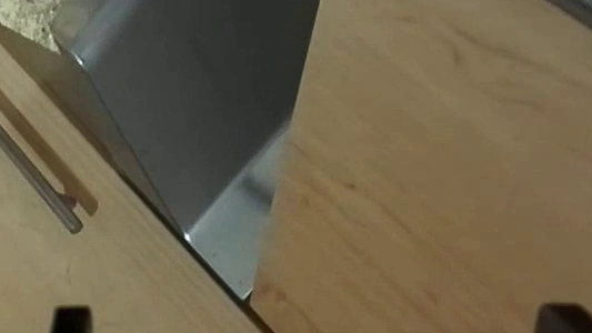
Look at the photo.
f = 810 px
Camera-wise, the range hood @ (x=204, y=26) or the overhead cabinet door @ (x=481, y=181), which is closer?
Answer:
The overhead cabinet door
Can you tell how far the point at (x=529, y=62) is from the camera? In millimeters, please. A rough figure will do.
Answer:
Roughly 315 millimeters
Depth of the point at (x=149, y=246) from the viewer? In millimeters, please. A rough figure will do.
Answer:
Roughly 586 millimeters
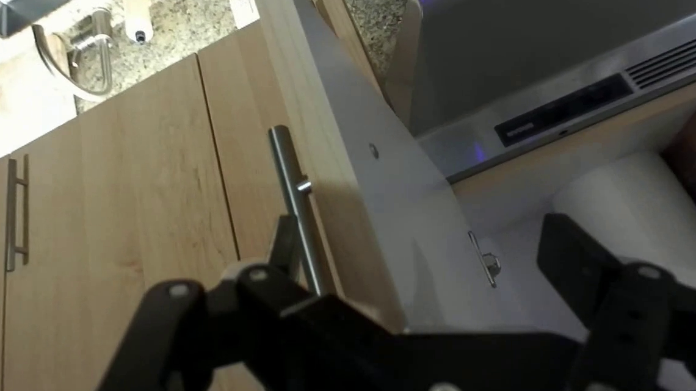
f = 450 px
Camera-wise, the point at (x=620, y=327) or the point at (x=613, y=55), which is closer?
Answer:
The point at (x=620, y=327)
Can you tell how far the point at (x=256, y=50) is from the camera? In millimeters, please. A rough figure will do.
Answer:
Roughly 679 millimeters
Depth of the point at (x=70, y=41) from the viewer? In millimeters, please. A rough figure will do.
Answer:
Roughly 1211 millimeters
